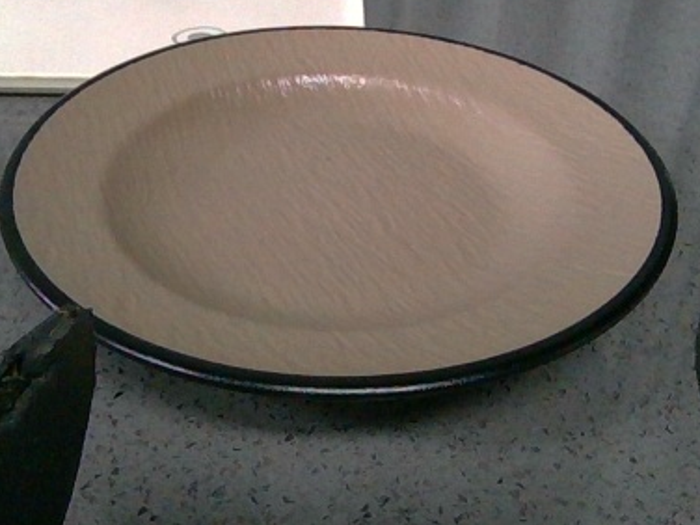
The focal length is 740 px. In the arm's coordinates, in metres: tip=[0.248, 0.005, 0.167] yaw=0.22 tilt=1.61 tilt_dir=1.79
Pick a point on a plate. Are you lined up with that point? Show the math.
Plate: at (341, 211)
Where the gripper would land if lowered vertically: below the image
Offset right in the image ≈ -0.002 m
Offset up in the image ≈ 0.165 m
Image right, in the arm's axes = (cos(yaw), sin(yaw)) = (cos(0.22), sin(0.22)) = (0.976, 0.218)
Image up, in the arm's axes = (-sin(yaw), cos(yaw)) = (-0.218, 0.976)
Move = offset right · image right + offset up · image up = -0.002 · (0.976, 0.218) + 0.165 · (-0.218, 0.976) = (-0.038, 0.161) m
Target = tip + move = (0.248, 0.005) + (-0.038, 0.161) = (0.210, 0.166) m
Distance to move = √((-0.038)² + 0.161²) = 0.165 m
Lined up (within 0.02 m)? 0.165 ≥ 0.02, so no
